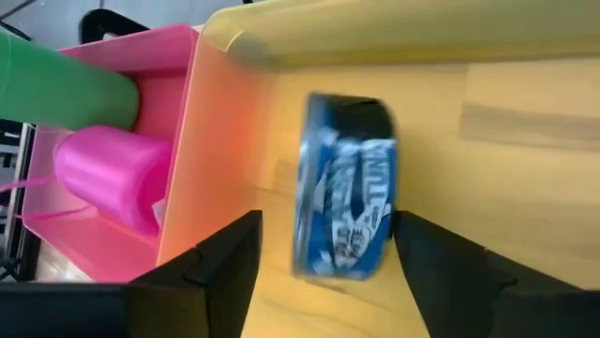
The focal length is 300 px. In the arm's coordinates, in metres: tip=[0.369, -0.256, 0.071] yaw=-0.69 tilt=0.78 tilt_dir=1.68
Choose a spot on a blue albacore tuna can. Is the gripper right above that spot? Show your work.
Blue albacore tuna can: pixel (349, 163)
Spot straight below the gripper: (333, 222)
Error right in the picture ≈ 0.006 m
Error up in the picture ≈ 0.021 m
Picture right, in the arm's axes = (cos(yaw), sin(yaw)) = (cos(-0.69), sin(-0.69)) = (0.771, -0.637)
Picture up, in the arm's axes = (-sin(yaw), cos(yaw)) = (0.637, 0.771)
Move = error right × picture right + error up × picture up = 0.006 × (0.771, -0.637) + 0.021 × (0.637, 0.771) = (0.018, 0.012) m
New position = tip + move = (0.369, -0.256) + (0.018, 0.012) = (0.387, -0.244) m
Length of the move = √(0.018² + 0.012²) = 0.022 m
Lined up (within 0.02 m)? 0.022 ≥ 0.02, so no
